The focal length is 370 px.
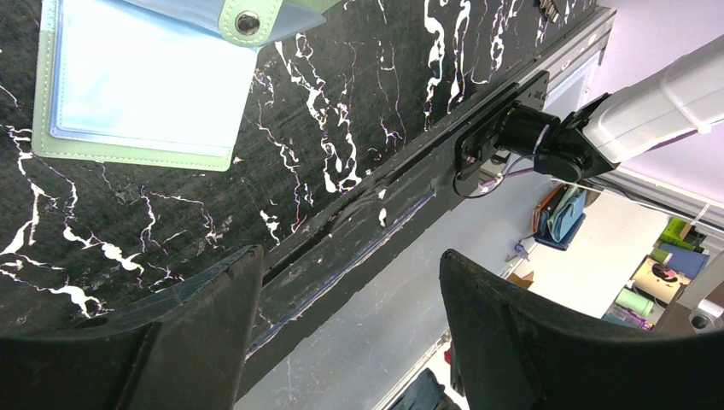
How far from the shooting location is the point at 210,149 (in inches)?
9.25

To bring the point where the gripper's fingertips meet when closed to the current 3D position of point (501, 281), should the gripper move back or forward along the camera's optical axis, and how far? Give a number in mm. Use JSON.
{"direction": "back", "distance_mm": 46}

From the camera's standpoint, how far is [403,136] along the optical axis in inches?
14.84

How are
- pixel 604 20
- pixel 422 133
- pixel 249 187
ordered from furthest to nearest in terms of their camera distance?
pixel 604 20 > pixel 422 133 > pixel 249 187

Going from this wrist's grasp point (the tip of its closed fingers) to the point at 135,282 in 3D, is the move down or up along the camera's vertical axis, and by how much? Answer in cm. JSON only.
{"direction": "down", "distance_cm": 3.3}

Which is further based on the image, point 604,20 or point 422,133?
point 604,20

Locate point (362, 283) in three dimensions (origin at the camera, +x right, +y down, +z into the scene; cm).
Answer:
(0.9, 9.2, 45.8)

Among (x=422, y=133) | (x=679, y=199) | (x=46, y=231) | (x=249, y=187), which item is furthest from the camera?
(x=679, y=199)

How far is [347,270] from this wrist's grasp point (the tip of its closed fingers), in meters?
0.276

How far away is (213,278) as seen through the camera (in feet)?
0.342

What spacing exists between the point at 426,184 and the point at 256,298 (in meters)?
0.342

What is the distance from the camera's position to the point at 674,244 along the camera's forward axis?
2.522 metres

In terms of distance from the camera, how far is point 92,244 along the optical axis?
221mm

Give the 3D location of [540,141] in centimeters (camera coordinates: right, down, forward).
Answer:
(22.4, -8.2, 44.6)

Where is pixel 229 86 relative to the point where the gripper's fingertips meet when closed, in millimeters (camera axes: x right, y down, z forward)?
(-74, -92, 74)

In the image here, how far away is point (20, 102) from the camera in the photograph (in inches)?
6.66

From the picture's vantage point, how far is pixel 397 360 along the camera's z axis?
0.683 meters

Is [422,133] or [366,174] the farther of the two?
[422,133]

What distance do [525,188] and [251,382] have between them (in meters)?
0.582

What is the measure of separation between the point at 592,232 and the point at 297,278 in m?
2.723

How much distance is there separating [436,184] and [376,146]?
14.5 cm

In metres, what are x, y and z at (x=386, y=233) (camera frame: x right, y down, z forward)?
(0.037, 0.030, 0.444)

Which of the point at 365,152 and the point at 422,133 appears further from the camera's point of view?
the point at 422,133

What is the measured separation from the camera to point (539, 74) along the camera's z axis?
514mm

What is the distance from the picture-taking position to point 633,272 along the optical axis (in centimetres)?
236.1

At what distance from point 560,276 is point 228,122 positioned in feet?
8.793

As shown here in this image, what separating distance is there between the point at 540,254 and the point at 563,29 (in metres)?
0.620
